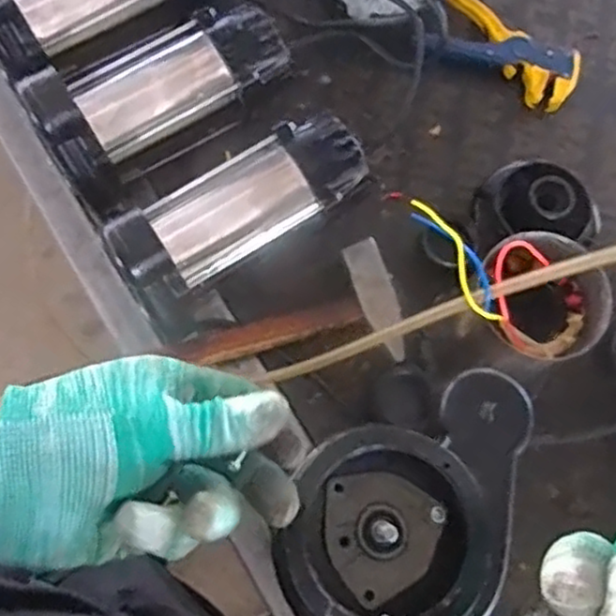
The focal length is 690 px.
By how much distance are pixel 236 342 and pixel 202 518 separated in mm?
334

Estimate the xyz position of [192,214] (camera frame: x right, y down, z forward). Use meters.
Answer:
(-0.097, -0.079, 0.577)

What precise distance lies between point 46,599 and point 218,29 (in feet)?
1.55

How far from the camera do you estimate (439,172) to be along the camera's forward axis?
0.67m

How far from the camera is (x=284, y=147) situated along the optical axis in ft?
1.92

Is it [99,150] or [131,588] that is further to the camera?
[99,150]

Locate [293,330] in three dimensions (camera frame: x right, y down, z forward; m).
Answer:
(-0.013, 0.020, 0.617)

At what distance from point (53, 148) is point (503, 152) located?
0.42 m

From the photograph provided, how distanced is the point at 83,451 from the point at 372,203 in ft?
1.45

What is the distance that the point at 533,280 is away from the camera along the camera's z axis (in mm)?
442

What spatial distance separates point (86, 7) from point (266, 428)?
0.48 metres

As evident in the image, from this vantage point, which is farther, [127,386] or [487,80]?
[487,80]

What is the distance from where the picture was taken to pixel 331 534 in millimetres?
385

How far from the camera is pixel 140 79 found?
600 mm

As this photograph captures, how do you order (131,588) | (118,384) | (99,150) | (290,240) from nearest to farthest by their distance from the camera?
1. (118,384)
2. (131,588)
3. (99,150)
4. (290,240)

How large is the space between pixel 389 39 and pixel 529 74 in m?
0.15

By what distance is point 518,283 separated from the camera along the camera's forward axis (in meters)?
0.45

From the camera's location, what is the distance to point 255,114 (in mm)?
686

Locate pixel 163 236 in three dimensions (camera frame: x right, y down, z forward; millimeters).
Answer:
(-120, -59, 568)

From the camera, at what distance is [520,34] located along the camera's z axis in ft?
2.30

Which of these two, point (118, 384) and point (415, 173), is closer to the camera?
point (118, 384)

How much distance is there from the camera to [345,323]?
618mm

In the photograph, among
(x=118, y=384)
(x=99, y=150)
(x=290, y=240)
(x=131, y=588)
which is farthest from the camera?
(x=290, y=240)
